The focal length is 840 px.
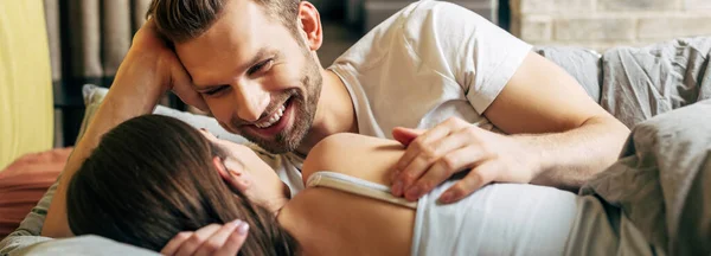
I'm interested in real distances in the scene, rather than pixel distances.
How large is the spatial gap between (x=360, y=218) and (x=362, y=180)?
5 centimetres

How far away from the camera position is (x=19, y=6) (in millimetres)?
2160

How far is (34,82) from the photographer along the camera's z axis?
89.9 inches

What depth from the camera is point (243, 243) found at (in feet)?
3.46

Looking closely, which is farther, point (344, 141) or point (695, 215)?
point (344, 141)

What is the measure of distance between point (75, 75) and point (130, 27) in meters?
0.25

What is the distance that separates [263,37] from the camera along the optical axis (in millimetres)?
1479

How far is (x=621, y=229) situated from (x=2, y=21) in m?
1.57

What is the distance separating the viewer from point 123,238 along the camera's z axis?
1027mm

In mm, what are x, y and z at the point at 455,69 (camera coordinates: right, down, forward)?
(185, -108, 1550)

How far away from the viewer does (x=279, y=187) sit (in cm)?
127

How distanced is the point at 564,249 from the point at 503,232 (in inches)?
3.0

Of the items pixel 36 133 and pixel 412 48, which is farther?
pixel 36 133

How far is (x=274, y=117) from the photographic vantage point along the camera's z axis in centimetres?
150

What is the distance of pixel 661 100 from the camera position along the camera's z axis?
1.72 m

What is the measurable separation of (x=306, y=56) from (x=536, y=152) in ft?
1.61

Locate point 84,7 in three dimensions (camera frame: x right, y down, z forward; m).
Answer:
(-0.88, -0.39, 2.74)

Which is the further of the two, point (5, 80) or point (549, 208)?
point (5, 80)

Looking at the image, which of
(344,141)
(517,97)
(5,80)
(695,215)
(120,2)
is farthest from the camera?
(120,2)

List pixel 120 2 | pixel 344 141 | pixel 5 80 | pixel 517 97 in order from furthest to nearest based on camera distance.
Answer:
pixel 120 2 > pixel 5 80 > pixel 517 97 > pixel 344 141

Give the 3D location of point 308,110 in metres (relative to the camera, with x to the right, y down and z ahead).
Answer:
(-0.09, -0.03, 1.55)

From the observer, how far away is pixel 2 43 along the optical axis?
6.64ft

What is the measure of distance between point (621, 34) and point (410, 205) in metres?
1.98
